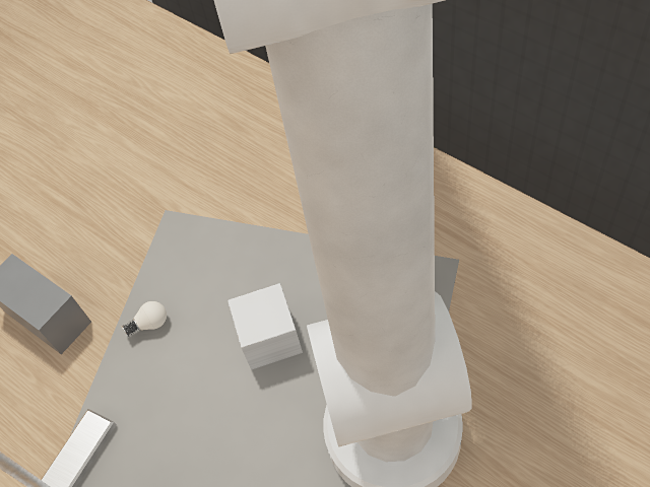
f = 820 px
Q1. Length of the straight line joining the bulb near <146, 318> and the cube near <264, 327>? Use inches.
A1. approx. 5.0 inches

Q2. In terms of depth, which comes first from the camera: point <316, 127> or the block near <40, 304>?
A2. point <316, 127>

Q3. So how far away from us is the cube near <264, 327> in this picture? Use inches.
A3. approx. 29.4 inches

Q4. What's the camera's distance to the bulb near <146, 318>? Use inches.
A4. approx. 31.3 inches

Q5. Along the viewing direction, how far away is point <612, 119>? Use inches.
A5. approx. 36.0 inches

